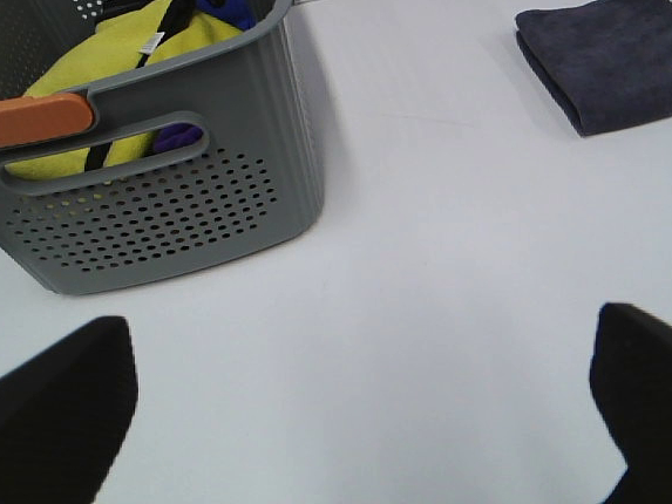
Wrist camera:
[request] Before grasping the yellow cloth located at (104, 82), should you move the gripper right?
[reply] Nope.
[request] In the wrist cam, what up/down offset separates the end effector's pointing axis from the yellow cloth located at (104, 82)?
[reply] Jog 0.9 inches up.
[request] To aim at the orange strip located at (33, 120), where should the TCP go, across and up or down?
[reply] 6.3 inches left and 0.2 inches up to line up with the orange strip located at (33, 120).
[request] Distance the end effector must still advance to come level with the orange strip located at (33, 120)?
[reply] Around 7.4 inches to go.
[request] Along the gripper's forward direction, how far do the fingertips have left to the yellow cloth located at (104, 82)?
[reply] About 7.7 inches, forward only.
